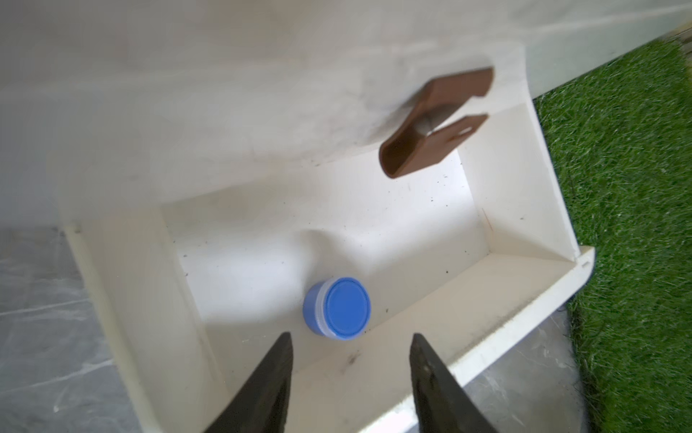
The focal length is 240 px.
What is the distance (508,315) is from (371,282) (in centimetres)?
9.2

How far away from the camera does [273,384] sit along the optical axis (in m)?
0.075

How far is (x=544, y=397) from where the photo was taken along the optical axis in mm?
243

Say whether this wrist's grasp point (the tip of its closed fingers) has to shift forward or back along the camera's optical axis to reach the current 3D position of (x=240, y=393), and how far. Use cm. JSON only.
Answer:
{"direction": "back", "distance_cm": 2.9}

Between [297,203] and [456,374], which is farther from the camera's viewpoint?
[297,203]

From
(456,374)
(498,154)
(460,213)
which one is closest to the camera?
(456,374)

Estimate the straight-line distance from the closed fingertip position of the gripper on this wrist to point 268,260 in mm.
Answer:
97

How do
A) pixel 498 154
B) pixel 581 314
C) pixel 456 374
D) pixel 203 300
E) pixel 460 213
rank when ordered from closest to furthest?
pixel 456 374 < pixel 203 300 < pixel 498 154 < pixel 460 213 < pixel 581 314

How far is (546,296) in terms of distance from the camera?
0.485 feet

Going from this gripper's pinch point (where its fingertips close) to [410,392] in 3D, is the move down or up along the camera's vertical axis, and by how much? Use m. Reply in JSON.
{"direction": "down", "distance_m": 0.034}

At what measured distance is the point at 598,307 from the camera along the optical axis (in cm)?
25.6

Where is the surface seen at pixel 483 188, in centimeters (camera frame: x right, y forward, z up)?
(11.8, 21.1, 1.7)

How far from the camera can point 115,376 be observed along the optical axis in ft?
0.469

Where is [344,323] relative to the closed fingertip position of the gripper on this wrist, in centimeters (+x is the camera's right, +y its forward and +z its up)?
(-0.3, 4.7, -1.2)

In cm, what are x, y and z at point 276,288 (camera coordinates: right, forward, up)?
(-5.1, 17.3, -5.2)

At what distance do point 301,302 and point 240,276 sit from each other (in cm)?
4.6

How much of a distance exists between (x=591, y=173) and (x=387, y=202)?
0.247 meters

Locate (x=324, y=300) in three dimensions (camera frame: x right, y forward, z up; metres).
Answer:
(-0.014, 0.144, -0.050)

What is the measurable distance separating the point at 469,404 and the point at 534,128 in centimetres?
16.6

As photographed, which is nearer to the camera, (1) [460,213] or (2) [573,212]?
(1) [460,213]

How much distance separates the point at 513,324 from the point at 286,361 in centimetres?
12.8

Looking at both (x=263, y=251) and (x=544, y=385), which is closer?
(x=263, y=251)

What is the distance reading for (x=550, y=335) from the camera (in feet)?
0.822

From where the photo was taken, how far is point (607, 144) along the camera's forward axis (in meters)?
0.279

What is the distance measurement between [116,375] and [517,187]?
0.950ft

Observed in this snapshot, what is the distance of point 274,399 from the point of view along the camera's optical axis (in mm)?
77

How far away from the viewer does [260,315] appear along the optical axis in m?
0.168
